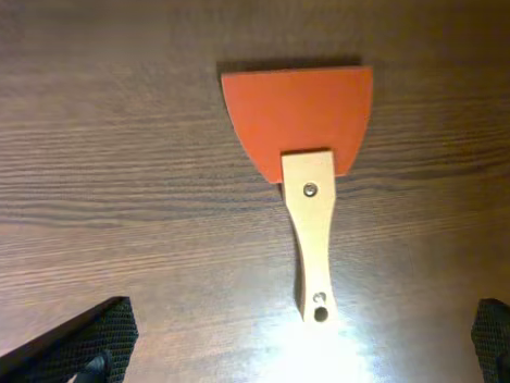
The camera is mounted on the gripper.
<question>Please say distance from gripper finger tip until the red-bladed wooden-handled scraper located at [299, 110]. Report lengths in mm. Leave out the unit.</question>
<answer>162</answer>
